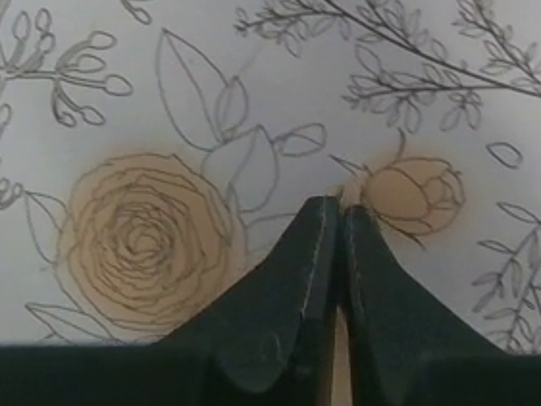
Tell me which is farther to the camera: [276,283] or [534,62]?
[534,62]

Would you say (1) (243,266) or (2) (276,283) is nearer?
(2) (276,283)

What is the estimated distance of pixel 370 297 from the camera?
0.10 meters

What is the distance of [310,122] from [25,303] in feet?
0.24

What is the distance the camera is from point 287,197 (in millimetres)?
156

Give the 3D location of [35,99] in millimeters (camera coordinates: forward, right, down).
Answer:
(162, -49, -22)

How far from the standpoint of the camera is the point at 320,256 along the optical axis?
0.11 metres

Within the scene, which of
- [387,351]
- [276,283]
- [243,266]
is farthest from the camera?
[243,266]

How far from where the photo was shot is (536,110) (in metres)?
0.14

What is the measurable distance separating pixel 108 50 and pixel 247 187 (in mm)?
40

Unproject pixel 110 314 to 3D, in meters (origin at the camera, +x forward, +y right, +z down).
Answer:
(0.169, -0.034, 0.024)

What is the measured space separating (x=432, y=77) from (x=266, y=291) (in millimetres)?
67

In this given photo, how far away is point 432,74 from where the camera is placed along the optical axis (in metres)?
0.14

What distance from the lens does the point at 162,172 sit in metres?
0.16

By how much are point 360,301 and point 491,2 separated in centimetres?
7.4

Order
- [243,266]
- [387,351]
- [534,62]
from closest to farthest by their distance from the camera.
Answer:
[387,351] → [534,62] → [243,266]

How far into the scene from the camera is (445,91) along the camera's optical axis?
145 millimetres

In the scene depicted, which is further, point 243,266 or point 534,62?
point 243,266

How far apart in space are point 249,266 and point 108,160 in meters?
0.04

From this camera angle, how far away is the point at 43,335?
6.82 inches

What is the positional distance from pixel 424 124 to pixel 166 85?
53 mm

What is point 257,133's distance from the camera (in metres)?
0.15

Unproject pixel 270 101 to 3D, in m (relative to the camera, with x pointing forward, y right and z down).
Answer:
(0.152, 0.000, -0.021)
